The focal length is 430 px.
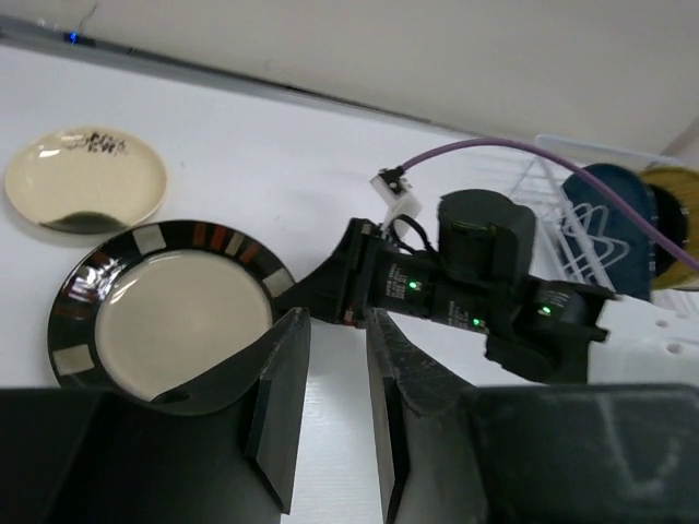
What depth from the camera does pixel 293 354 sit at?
11.3cm

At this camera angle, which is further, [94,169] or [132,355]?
[94,169]

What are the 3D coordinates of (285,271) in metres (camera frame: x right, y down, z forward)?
(-0.071, 0.003, 0.456)

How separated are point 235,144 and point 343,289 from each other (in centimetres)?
29.4

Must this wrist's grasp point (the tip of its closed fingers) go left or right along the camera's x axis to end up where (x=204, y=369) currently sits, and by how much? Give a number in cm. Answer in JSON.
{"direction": "left", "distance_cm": 13.0}

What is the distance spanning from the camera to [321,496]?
372 mm

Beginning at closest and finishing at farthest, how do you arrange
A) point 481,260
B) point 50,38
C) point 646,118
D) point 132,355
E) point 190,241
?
point 481,260
point 132,355
point 190,241
point 50,38
point 646,118

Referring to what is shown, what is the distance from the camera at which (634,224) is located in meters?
0.547

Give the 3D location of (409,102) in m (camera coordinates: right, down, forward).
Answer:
(0.095, -0.280, 0.718)

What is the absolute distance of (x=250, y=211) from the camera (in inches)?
20.13

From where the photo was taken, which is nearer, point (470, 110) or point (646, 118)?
point (470, 110)

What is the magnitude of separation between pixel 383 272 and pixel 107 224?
0.954ft

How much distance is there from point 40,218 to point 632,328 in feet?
1.711

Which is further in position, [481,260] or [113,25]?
[113,25]

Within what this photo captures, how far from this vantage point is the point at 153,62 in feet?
1.956

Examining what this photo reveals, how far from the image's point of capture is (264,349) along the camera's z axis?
3.99 inches

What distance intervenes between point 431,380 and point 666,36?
851mm

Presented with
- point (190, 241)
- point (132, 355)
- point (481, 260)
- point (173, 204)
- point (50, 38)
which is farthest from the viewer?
point (50, 38)

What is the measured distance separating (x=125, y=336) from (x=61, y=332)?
4.8 cm

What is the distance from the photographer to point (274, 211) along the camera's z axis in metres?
0.523

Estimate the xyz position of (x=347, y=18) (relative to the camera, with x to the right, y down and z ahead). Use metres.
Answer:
(-0.007, -0.348, 0.590)

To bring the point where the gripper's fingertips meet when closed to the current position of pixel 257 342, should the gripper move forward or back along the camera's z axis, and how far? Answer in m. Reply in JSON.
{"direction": "back", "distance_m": 0.041}

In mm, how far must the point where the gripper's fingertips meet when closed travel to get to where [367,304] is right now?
229

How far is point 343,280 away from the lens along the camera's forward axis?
15.23 inches

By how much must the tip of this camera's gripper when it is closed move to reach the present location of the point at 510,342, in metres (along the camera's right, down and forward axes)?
(0.125, 0.039, 0.171)

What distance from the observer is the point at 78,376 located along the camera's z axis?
0.344 metres

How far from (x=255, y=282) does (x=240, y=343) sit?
6.9 cm
